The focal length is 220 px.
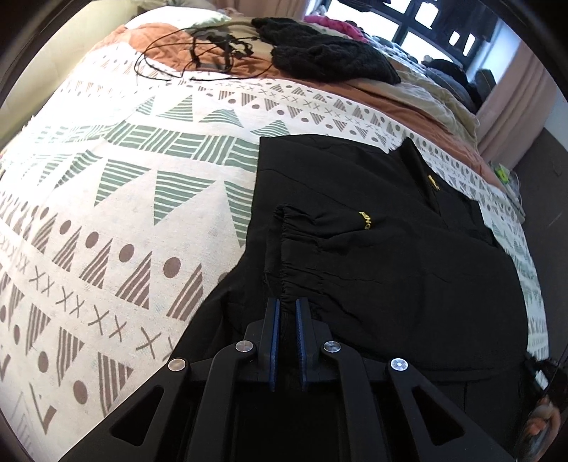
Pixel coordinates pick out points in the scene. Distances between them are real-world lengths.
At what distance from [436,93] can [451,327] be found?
111.6cm

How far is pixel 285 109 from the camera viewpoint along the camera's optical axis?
1.107 feet

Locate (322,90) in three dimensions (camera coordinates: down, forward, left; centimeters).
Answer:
(-37.6, 42.1, -9.4)

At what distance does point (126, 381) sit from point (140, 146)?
25.7 cm

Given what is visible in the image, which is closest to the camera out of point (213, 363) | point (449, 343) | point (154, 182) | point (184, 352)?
point (213, 363)

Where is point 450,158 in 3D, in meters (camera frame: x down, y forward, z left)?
(-0.242, 0.435, -0.462)

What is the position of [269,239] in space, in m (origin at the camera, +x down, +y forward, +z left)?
(-0.005, 0.158, 0.010)

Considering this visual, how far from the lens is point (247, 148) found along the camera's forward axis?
24.7 cm

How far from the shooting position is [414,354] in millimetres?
131

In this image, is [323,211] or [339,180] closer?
[323,211]

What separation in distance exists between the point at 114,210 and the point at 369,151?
322 mm

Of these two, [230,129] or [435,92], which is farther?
[435,92]

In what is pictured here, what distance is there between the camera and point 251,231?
166mm

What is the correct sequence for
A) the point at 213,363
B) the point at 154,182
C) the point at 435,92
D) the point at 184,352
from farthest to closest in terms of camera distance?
1. the point at 435,92
2. the point at 154,182
3. the point at 184,352
4. the point at 213,363

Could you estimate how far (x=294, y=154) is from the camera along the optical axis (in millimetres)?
229

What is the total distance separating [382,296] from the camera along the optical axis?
0.152 m

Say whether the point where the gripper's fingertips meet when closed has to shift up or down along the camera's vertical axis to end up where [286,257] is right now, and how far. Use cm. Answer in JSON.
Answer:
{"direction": "up", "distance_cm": 2.7}

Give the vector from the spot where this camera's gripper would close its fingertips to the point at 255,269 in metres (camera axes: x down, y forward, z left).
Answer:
(-0.020, 0.013, 0.019)

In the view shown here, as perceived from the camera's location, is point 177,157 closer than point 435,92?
Yes

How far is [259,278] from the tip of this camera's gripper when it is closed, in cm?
2.3

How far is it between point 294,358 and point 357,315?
0.052m

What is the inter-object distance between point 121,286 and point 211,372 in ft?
0.391

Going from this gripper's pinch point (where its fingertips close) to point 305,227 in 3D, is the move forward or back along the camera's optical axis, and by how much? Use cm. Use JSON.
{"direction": "forward", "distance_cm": 3.9}

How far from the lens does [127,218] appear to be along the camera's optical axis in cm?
16.0

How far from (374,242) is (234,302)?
0.128 m

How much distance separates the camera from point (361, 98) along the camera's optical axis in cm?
45.5

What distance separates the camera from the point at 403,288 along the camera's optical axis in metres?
0.162
